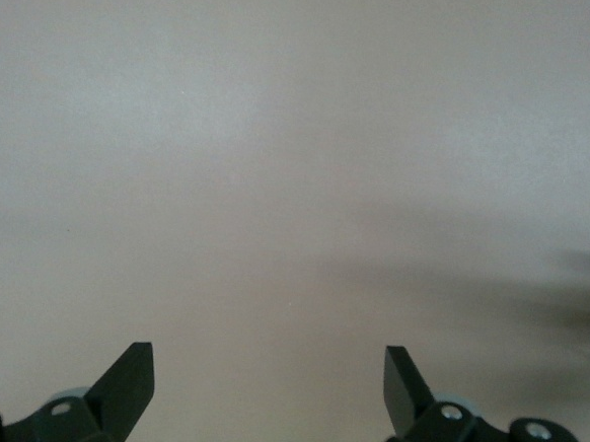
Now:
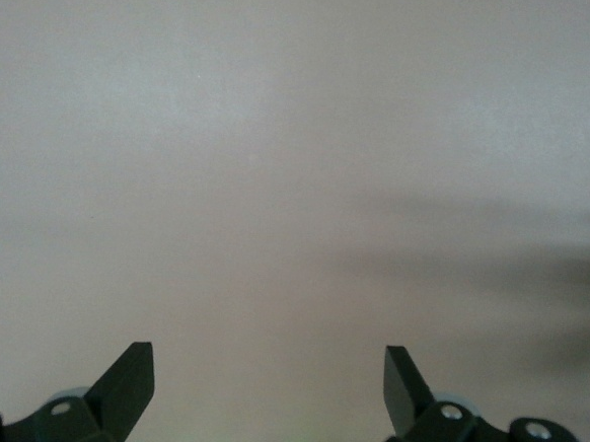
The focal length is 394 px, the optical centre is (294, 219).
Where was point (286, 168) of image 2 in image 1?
[268, 188]
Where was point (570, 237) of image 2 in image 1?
[553, 268]
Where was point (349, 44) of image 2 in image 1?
[335, 66]
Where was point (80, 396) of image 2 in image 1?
on the gripper
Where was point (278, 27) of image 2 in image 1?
[264, 47]
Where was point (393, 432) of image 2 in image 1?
on the gripper
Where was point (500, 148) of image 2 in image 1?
[485, 176]
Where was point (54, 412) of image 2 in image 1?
on the gripper
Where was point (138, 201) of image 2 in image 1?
[115, 216]
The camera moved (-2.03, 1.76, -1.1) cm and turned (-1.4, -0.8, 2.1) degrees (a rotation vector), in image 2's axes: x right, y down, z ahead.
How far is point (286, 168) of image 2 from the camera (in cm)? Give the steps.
Same point in image 1: (268, 188)
Lens distortion: small
With the camera's turn undone = (268, 188) rotated by (1.4, 0.8, -2.1) degrees = (272, 179)
Parallax in x = 272 - 286 = -14 px
Pixels from centre = 272 - 294 = -22 px
Depth = (focal length * move right - pixels from centre * move ahead) / parallax = (394 * (-2.03) - (-22) * (-1.1)) / (-14) = (-799.82 - 24.2) / (-14) = -824.02 / (-14) = 58.9 cm
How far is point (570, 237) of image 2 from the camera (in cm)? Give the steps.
Same point in image 1: (553, 268)
Lens distortion: small
With the camera's turn undone = (553, 268) rotated by (1.4, 0.8, -2.1) degrees = (562, 249)
Parallax in y = 249 - 237 = 12 px
Pixels from centre = 249 - 219 = 30 px
Depth = (focal length * move down - pixels from centre * move ahead) / parallax = (394 * 1.76 - 30 * (-1.1)) / 12 = (693.44 - (-33)) / 12 = 726.44 / 12 = 60.5 cm
